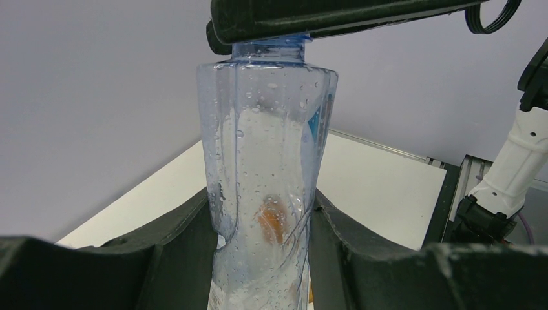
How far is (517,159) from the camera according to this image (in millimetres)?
407

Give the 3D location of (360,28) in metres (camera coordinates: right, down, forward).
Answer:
(0.028, -0.042, 0.089)

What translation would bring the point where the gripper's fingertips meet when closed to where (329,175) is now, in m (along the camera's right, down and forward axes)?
(0.163, 0.029, 0.621)

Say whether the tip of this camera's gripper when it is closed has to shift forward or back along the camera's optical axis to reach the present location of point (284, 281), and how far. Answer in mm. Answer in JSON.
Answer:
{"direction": "back", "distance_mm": 31}

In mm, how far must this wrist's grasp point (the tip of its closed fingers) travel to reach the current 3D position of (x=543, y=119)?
426

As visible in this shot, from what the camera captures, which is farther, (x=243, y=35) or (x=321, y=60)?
(x=321, y=60)

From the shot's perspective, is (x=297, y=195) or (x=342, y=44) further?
(x=342, y=44)

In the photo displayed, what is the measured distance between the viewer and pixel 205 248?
110 millimetres

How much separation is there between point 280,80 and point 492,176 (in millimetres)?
507

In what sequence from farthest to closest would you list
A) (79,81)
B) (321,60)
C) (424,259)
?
(321,60), (79,81), (424,259)

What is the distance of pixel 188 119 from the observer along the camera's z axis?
2.858 ft

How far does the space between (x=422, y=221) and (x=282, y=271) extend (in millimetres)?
626

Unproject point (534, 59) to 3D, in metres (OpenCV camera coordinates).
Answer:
(0.327, -0.124, 0.346)

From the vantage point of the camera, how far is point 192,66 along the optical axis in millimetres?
812

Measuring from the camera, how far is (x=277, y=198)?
10.5 centimetres

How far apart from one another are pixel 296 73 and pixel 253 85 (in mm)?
14

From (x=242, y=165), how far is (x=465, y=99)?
0.798m

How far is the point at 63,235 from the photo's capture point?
66.6 centimetres

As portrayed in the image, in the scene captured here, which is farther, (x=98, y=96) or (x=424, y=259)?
(x=98, y=96)

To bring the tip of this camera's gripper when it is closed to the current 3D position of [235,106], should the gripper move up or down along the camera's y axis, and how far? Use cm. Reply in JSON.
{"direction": "up", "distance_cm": 3.4}

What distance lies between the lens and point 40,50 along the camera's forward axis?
50.8cm

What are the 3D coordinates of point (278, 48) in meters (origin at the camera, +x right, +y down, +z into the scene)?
(0.002, -0.036, 0.092)

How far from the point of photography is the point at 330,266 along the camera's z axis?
7.8 cm

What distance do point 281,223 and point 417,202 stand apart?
675 millimetres

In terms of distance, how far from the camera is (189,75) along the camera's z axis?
2.661 ft

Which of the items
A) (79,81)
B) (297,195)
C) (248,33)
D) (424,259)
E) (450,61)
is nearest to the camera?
(424,259)

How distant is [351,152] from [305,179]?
0.765m
